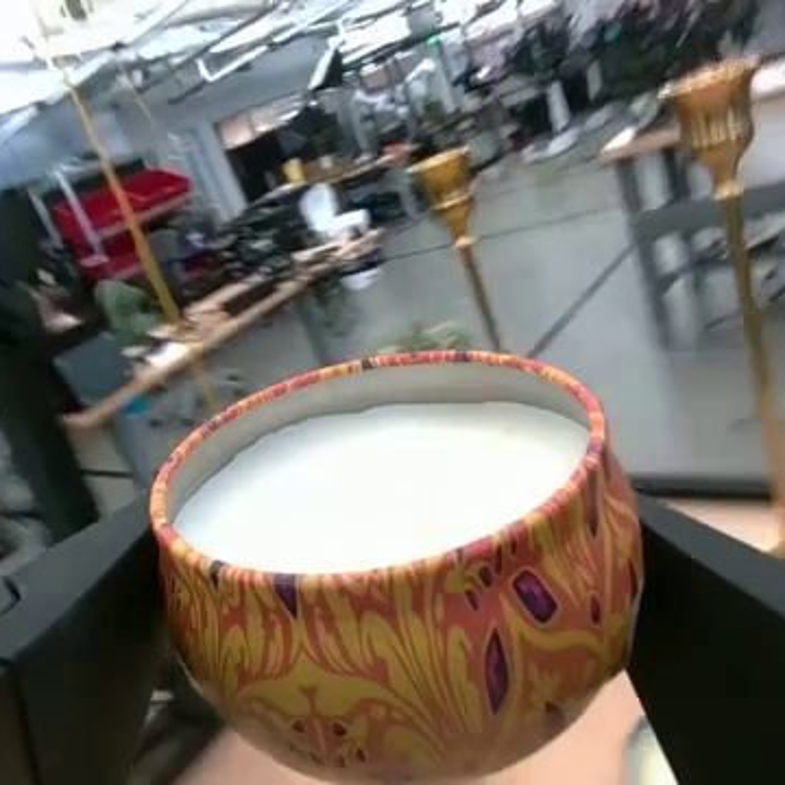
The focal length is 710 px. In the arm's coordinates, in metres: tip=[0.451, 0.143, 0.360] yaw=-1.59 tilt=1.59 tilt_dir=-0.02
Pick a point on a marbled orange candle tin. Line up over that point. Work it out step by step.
Marbled orange candle tin: pixel (387, 544)
Where the gripper would land: (378, 516)
Offset right in the image ≈ 0.002 m
Offset up in the image ≈ -0.022 m
Image right, in the arm's axes = (cos(yaw), sin(yaw)) = (cos(-1.59), sin(-1.59)) = (-0.019, -1.000)
Image up, in the arm's axes = (-sin(yaw), cos(yaw)) = (1.000, -0.019)
Move = offset right * image right + offset up * image up = 0.002 * (-0.019, -1.000) + (-0.022) * (1.000, -0.019) = (-0.022, -0.002) m
Target = tip + move = (0.451, 0.143) + (-0.022, -0.002) = (0.429, 0.141) m
Distance to move = sqrt((-0.022)^2 + (-0.002)^2) = 0.022 m
Lined up before the move (within 0.02 m)? 0.022 >= 0.02, so no
